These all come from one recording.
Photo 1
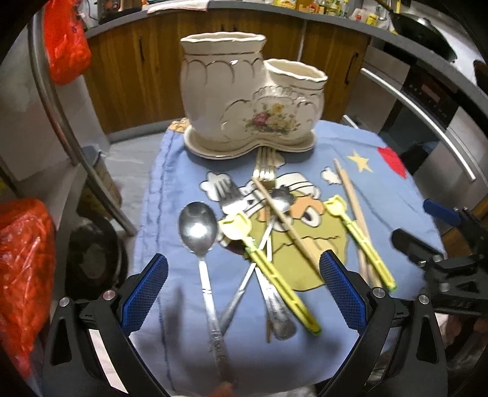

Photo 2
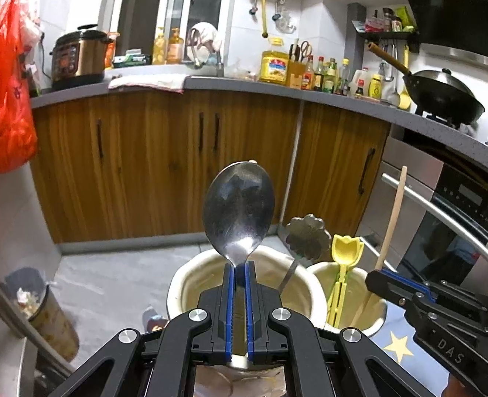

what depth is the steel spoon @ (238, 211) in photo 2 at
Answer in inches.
It's roughly 4.8 inches from the lens.

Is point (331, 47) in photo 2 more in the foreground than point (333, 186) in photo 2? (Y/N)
N.

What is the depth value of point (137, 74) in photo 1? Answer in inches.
That's 27.1 inches.

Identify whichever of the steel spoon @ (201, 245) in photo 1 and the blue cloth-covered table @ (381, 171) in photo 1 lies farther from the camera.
I'd go with the blue cloth-covered table.

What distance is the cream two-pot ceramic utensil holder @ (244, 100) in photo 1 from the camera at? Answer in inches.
The cream two-pot ceramic utensil holder @ (244, 100) in photo 1 sits about 6.4 inches away.

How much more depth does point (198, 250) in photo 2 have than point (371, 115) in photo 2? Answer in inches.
Point (198, 250) in photo 2 is farther by 21.3 inches.

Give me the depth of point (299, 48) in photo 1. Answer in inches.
29.9 inches.

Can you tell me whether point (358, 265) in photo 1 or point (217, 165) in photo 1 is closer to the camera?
Point (358, 265) in photo 1 is in front.

